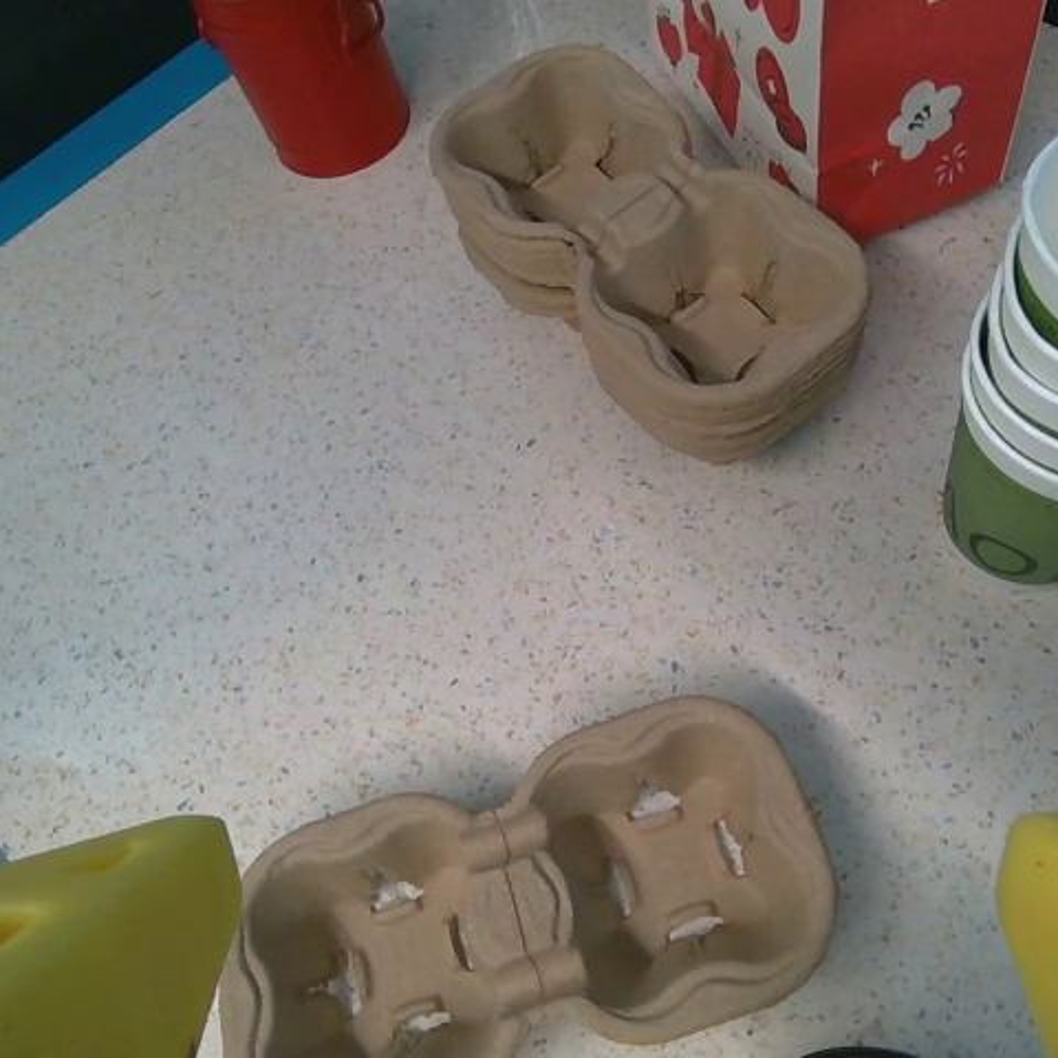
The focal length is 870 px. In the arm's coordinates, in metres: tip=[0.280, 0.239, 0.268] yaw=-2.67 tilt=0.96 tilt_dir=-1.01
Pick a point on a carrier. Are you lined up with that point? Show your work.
Carrier: at (556, 915)
Spot straight below the gripper: (698, 952)
Error right in the image ≈ -0.047 m
Error up in the image ≈ 0.012 m
Image right, in the arm's axes = (cos(yaw), sin(yaw)) = (cos(-2.67), sin(-2.67)) = (-0.891, -0.454)
Image up, in the arm's axes = (-sin(yaw), cos(yaw)) = (0.454, -0.891)
Move = error right · image right + error up · image up = -0.047 · (-0.891, -0.454) + 0.012 · (0.454, -0.891) = (0.047, 0.011) m
Target = tip + move = (0.280, 0.239) + (0.047, 0.011) = (0.327, 0.250) m
Length of the move = √(0.047² + 0.011²) = 0.048 m
Lined up (within 0.02 m)? 0.048 ≥ 0.02, so no
